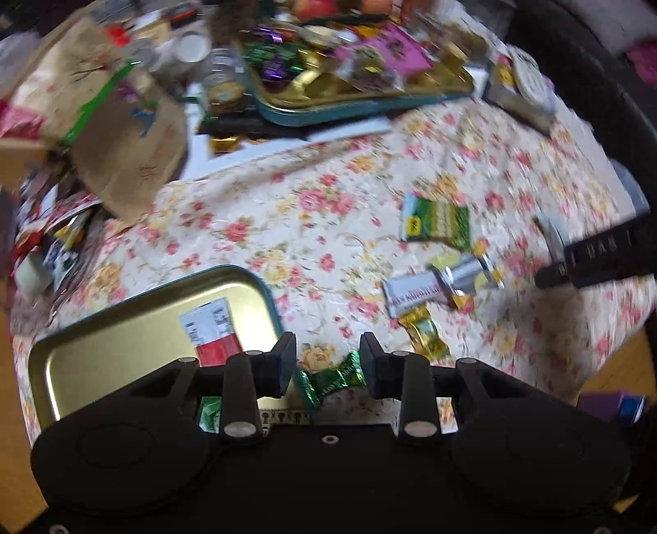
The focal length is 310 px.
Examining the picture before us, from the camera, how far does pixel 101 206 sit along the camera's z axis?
26.0cm

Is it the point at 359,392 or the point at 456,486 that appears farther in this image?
the point at 359,392

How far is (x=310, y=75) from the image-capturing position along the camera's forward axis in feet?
0.885

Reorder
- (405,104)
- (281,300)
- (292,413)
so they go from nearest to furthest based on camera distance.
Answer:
(292,413)
(281,300)
(405,104)

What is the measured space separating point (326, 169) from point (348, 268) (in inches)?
4.44

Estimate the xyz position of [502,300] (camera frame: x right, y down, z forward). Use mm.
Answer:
(167, 32, 265)

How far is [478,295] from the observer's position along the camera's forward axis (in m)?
0.267

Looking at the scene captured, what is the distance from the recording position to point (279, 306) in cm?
26.3

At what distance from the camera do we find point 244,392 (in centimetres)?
7.6

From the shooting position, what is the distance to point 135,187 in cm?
26.4

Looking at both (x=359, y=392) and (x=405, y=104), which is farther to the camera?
(x=405, y=104)

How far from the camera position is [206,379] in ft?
0.286

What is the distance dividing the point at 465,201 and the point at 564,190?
172 millimetres

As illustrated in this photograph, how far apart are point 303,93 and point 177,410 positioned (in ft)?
0.954

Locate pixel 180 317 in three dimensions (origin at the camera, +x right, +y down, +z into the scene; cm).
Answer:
(-13.5, 4.5, 24.8)

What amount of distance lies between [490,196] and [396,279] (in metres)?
0.151

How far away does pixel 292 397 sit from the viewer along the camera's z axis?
236 millimetres
